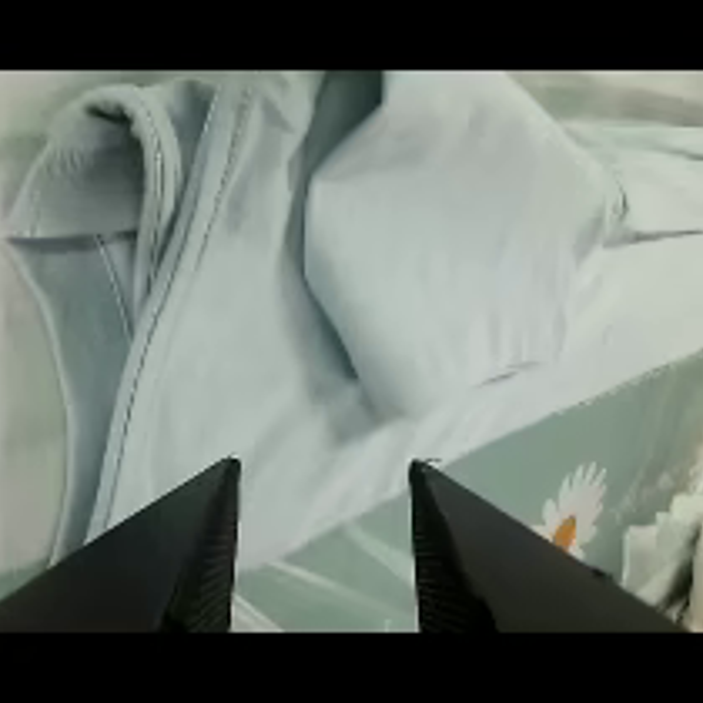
> The spot at <45, 483> — depth?
228 millimetres.
> Tell me whether the spot at <68, 138> is closer to the camera than the spot at <276, 403>.
Yes.
> Tell me the distance from the viewpoint to the spot at <477, 413>.
397 millimetres.
> From this vantage point, how far off is the spot at <195, 470>?
269 millimetres.
> Which object lies further away from the lens, the spot at <8, 366> or the spot at <661, 339>?
The spot at <661, 339>.
